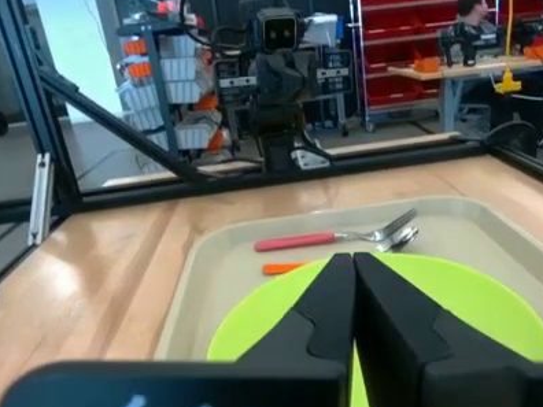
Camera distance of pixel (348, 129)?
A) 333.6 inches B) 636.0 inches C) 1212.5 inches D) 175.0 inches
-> D
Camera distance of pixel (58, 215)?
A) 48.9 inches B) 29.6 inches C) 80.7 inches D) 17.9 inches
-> B
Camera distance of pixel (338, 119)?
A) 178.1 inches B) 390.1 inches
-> A
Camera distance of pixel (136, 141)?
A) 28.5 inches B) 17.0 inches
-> A
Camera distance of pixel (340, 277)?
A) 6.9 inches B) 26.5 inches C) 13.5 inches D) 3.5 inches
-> D
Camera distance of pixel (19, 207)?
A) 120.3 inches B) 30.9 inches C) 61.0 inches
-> B
